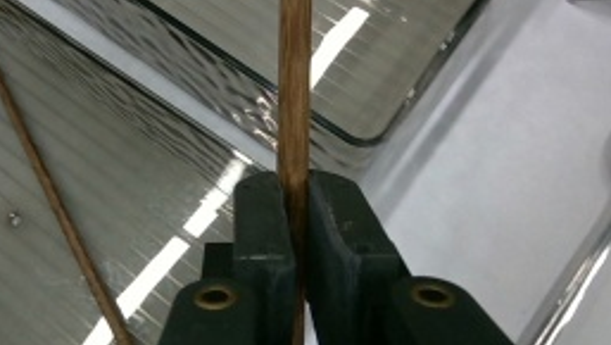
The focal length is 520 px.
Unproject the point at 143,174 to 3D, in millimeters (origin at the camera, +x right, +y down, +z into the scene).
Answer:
(-83, 1, 258)

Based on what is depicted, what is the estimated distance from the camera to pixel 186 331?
0.204 feet

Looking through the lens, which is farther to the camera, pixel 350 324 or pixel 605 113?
pixel 605 113

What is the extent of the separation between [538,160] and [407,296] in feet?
0.749

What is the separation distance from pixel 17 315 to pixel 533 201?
0.258 metres

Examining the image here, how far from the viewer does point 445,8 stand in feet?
0.975

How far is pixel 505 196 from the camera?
267 millimetres

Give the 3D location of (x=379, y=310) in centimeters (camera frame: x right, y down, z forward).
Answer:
(1.0, 2.0, 7.5)

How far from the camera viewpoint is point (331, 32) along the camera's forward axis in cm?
28.9

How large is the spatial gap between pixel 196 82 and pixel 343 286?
0.191 meters

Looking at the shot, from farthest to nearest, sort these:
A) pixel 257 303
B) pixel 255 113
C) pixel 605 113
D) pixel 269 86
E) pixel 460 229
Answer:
pixel 605 113 > pixel 460 229 > pixel 255 113 > pixel 269 86 > pixel 257 303

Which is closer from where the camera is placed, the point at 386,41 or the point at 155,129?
the point at 155,129

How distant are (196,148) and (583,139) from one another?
0.198 m

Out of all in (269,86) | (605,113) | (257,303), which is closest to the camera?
(257,303)

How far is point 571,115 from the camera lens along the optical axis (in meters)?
0.282

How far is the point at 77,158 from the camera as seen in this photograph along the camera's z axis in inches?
10.17

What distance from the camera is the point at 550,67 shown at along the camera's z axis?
29.0 cm

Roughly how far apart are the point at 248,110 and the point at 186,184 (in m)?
0.054

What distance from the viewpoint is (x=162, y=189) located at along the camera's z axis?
25.6cm

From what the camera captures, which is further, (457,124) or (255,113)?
(457,124)

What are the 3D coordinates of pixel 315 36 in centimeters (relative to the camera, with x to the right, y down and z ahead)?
(0.4, -7.5, 28.7)

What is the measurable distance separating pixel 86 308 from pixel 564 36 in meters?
0.287

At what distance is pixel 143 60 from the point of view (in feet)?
0.895
